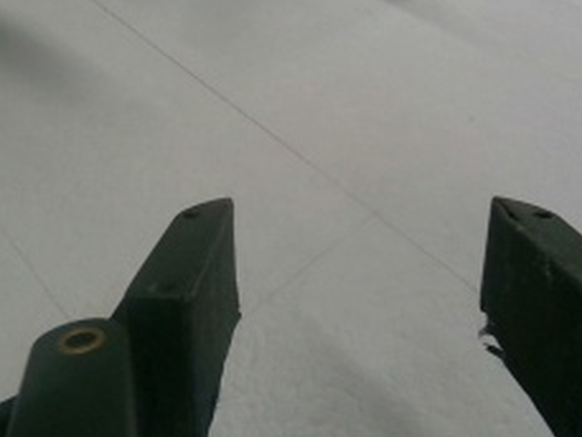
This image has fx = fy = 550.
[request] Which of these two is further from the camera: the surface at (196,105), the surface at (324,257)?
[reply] surface at (196,105)
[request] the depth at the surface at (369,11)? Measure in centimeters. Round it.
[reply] 25
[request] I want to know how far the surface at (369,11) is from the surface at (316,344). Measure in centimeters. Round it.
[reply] 17
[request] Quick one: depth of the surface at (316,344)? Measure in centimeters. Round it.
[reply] 15
